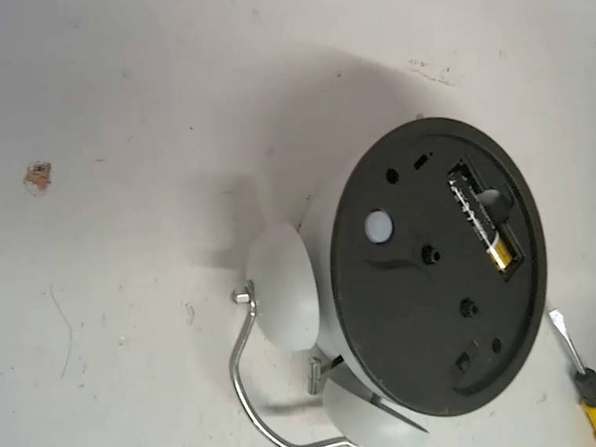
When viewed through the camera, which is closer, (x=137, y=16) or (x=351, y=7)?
(x=137, y=16)

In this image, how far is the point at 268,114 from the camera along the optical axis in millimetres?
262

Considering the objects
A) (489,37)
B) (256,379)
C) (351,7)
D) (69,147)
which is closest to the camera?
(69,147)

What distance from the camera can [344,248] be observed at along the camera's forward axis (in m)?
0.208

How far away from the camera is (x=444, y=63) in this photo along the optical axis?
1.065 feet

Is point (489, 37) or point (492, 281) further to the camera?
point (489, 37)

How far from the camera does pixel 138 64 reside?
0.762 feet

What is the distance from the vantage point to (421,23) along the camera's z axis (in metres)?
0.317

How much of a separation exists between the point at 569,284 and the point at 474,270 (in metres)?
0.164

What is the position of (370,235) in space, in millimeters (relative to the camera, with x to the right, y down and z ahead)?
(29, 5, 213)

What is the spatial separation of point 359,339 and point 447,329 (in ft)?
0.146

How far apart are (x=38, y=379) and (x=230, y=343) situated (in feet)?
0.266

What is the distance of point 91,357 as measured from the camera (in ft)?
0.708

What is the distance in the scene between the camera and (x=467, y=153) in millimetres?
239

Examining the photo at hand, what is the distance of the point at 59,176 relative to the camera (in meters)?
0.214

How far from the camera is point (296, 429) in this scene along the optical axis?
257 mm

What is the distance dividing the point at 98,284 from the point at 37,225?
33 mm

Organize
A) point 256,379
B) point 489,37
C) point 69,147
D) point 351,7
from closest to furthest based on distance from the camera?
point 69,147 → point 256,379 → point 351,7 → point 489,37

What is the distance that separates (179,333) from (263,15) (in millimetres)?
153

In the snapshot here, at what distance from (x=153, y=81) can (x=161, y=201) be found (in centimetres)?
5.1

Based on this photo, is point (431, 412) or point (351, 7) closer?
point (431, 412)

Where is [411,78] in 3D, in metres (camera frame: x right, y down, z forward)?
(0.066, -0.079, 0.310)

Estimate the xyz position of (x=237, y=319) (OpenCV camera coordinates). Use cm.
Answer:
(-2.8, 4.2, 24.5)
